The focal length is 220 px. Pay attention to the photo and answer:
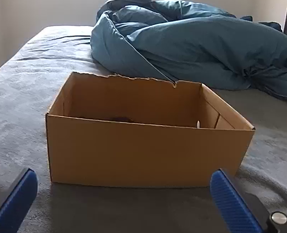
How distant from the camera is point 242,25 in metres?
0.75

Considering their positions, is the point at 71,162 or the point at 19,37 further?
the point at 19,37

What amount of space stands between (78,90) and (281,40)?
2.844 ft

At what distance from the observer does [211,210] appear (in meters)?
0.30

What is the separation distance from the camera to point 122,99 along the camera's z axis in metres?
0.48

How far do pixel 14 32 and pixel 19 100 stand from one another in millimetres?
1884

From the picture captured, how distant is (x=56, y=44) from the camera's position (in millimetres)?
1016

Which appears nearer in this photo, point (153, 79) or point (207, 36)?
point (153, 79)

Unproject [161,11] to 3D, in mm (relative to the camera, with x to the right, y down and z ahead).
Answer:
(103, -548, 1052)

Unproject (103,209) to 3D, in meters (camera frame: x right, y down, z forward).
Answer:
(-0.053, 0.128, 0.278)

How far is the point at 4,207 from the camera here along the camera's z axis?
0.236 feet

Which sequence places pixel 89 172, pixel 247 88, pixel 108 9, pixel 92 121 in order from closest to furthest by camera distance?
pixel 92 121
pixel 89 172
pixel 247 88
pixel 108 9

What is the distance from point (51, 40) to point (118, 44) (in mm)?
510

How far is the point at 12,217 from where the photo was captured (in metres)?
0.08

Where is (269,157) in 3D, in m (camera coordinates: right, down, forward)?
(0.288, 0.093, 0.433)

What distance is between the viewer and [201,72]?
2.584ft

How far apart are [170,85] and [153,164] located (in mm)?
232

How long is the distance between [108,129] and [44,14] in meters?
2.09

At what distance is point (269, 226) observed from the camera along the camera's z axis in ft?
0.23

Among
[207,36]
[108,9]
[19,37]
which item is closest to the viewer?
[207,36]

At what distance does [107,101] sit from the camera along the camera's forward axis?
18.79 inches

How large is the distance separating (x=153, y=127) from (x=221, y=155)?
12.0 cm

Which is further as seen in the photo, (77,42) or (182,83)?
(77,42)
